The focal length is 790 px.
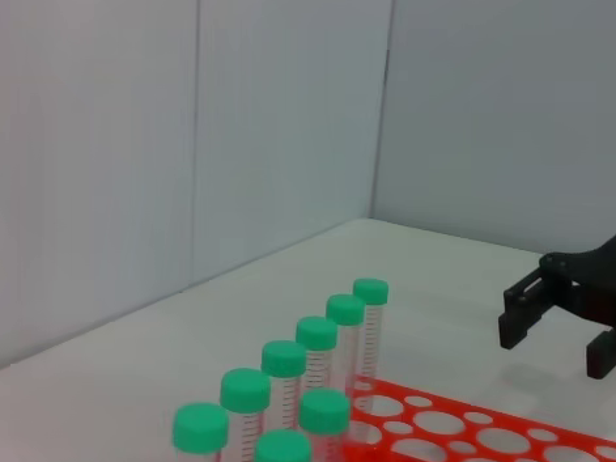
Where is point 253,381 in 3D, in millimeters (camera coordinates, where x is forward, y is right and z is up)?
(335, -23, -64)

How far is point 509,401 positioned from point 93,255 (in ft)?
1.12

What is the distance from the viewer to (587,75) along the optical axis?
2.945 ft

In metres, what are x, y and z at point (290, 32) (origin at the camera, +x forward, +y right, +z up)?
(0.813, -0.017, 0.200)

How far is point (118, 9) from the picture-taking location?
0.61 m

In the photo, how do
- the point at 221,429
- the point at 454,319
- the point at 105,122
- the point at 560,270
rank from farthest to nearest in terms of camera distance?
the point at 454,319 → the point at 105,122 → the point at 560,270 → the point at 221,429

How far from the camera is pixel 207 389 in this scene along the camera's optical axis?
0.57 metres

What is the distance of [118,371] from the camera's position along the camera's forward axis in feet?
1.93

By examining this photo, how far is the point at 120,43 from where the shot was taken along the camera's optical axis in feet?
2.02

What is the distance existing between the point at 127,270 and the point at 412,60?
49.1 cm

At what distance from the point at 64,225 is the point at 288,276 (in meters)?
0.27

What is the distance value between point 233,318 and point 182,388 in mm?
134

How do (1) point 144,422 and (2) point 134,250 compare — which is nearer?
(1) point 144,422

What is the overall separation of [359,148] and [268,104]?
22.3cm

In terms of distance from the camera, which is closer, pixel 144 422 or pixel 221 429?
pixel 221 429

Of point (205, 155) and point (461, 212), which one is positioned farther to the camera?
point (461, 212)

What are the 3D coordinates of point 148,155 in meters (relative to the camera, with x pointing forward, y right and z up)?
(0.668, -0.131, 0.062)

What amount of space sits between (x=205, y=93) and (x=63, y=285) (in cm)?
21.3

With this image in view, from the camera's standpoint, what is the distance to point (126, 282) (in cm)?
67.9

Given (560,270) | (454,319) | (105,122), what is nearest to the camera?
(560,270)

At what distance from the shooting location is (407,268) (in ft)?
2.83

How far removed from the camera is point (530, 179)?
953 mm

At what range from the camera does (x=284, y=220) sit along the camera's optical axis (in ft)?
2.89
